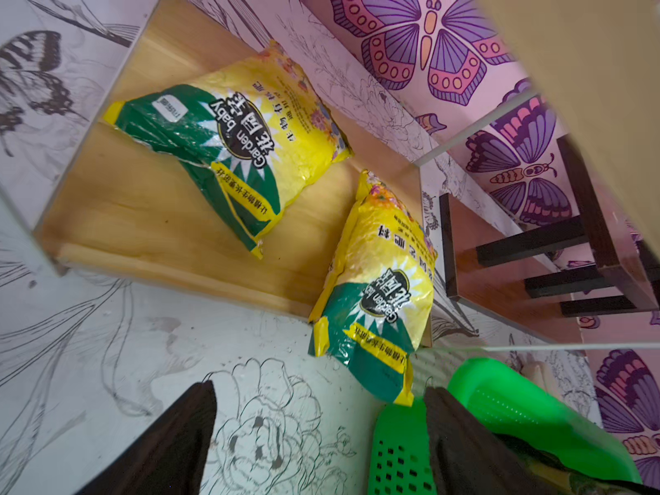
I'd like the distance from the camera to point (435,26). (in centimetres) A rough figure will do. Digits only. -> 37
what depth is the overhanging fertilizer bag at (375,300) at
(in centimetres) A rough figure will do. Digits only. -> 18
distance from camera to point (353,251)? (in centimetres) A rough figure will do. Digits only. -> 19
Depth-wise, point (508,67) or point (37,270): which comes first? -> point (37,270)
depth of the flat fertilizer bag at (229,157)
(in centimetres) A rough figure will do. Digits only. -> 17
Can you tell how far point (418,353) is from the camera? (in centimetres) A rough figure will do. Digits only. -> 30
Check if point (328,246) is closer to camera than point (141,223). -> no
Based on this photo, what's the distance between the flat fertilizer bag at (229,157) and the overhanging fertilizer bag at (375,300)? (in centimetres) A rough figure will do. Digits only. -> 12
